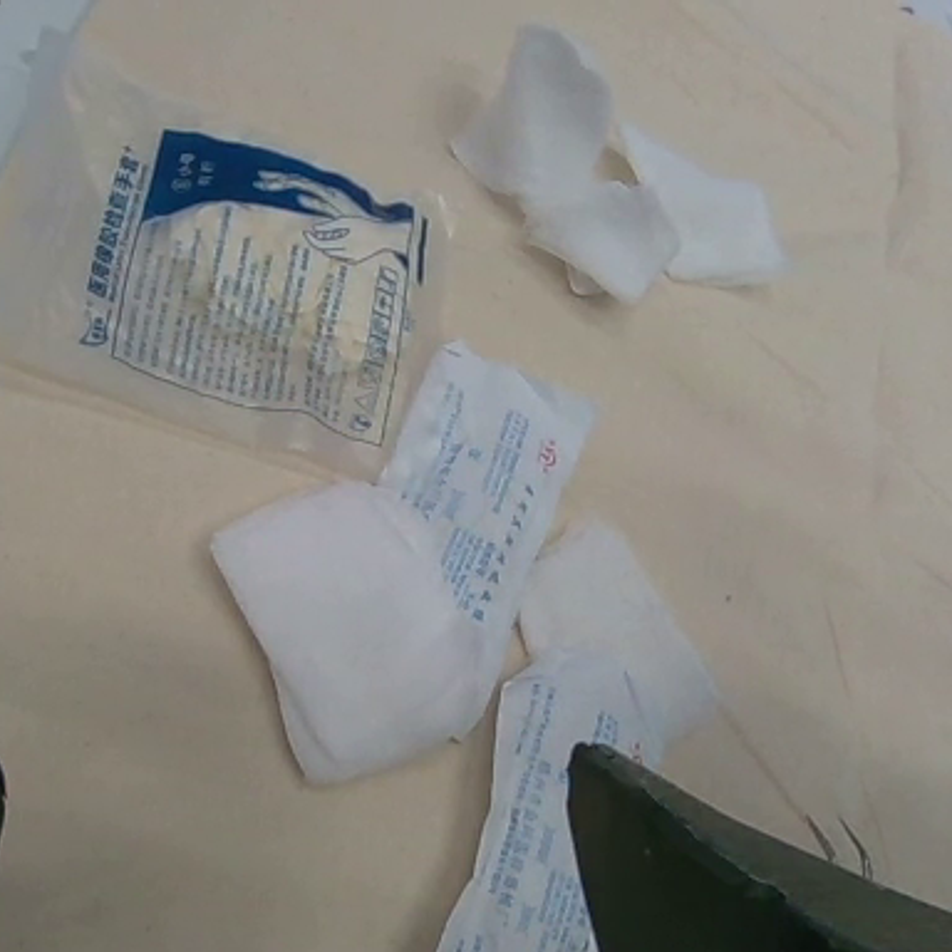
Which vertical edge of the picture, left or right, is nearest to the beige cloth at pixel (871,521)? Right
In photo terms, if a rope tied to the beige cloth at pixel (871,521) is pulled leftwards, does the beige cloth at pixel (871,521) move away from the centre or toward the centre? Toward the centre
